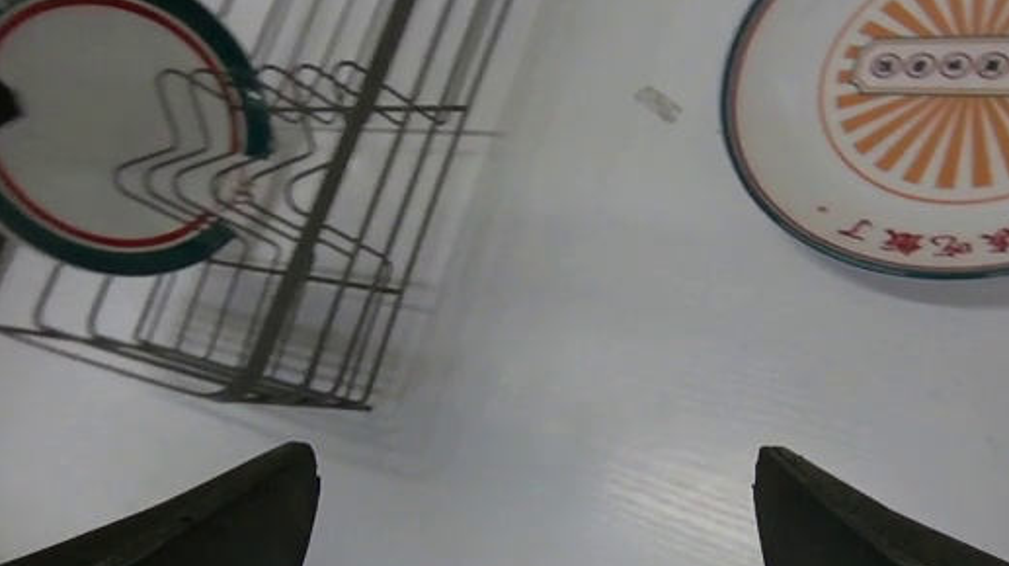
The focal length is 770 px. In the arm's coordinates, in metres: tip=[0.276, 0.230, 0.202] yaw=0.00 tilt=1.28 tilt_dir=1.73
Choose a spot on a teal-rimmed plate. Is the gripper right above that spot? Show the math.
Teal-rimmed plate: at (79, 34)
Going straight down, the gripper lands at: (765, 564)
Offset right in the image: about -0.320 m
Offset up in the image: about 0.287 m
Image right, in the arm's axes = (cos(yaw), sin(yaw)) = (cos(0.00), sin(0.00)) = (1.000, 0.000)
Image up, in the arm's axes = (-sin(yaw), cos(yaw)) = (0.000, 1.000)
Move = offset right * image right + offset up * image up = -0.320 * (1.000, 0.000) + 0.287 * (0.000, 1.000) = (-0.320, 0.287) m
Target = tip + move = (0.276, 0.230) + (-0.320, 0.287) = (-0.044, 0.517) m
Length of the move = sqrt((-0.320)^2 + 0.287^2) = 0.430 m
Lined up (within 0.02 m)? 0.430 >= 0.02, so no
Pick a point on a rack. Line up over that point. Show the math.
Rack: at (352, 127)
Going straight down, the gripper lands at: (765, 564)
Offset right in the image: about -0.131 m
Offset up in the image: about 0.175 m
Image right, in the arm's axes = (cos(yaw), sin(yaw)) = (cos(0.00), sin(0.00)) = (1.000, 0.000)
Image up, in the arm's axes = (-sin(yaw), cos(yaw)) = (0.000, 1.000)
Move = offset right * image right + offset up * image up = -0.131 * (1.000, 0.000) + 0.175 * (0.000, 1.000) = (-0.131, 0.175) m
Target = tip + move = (0.276, 0.230) + (-0.131, 0.175) = (0.145, 0.405) m
Length of the move = sqrt((-0.131)^2 + 0.175^2) = 0.219 m
Lined up before moving (within 0.02 m)? 0.219 >= 0.02, so no
